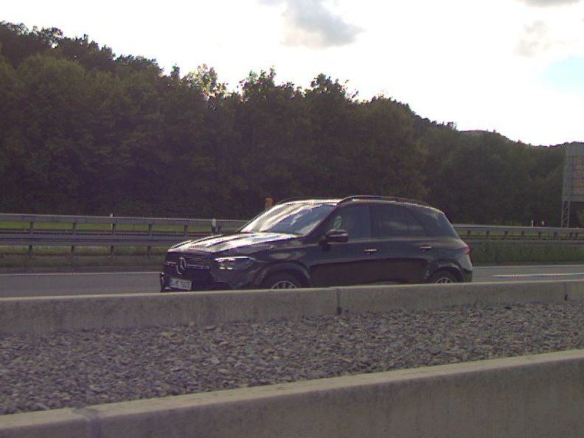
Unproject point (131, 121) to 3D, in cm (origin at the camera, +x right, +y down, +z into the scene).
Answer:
(-1245, -734, 5547)

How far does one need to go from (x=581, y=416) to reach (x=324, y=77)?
57774 mm

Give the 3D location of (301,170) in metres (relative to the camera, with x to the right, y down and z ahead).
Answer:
(0.60, -3.71, 59.45)

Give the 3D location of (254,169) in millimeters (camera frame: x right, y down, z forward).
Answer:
(-3138, -3842, 59509)

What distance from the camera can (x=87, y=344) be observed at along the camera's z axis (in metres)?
4.28

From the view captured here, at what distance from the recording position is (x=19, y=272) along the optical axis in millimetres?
16102

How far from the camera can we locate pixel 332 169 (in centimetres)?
5899

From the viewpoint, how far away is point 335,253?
10148 mm

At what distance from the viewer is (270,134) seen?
59.2m

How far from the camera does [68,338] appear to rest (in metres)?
4.48

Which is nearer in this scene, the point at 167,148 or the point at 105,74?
the point at 105,74

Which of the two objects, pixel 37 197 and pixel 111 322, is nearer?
pixel 111 322

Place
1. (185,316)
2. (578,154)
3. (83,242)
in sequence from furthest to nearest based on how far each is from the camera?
(578,154)
(83,242)
(185,316)

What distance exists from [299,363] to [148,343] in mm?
950

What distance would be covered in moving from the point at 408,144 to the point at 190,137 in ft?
62.0

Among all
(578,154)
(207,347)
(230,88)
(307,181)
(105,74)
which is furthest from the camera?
(578,154)

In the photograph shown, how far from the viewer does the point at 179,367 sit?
396 cm

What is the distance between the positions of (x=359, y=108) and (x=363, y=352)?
61776 mm

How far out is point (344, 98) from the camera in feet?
211

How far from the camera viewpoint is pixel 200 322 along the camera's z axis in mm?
5306

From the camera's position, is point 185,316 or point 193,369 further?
point 185,316

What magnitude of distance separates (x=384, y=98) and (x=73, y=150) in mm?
26845

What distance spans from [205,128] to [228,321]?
51.3 m
